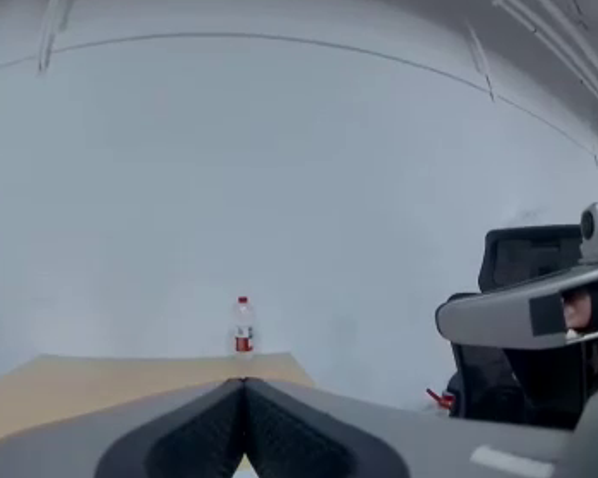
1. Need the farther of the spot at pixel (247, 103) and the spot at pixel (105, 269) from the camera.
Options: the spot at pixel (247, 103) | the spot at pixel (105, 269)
the spot at pixel (247, 103)
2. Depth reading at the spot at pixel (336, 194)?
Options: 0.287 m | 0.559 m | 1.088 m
1.088 m
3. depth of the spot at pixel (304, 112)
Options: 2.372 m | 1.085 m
1.085 m
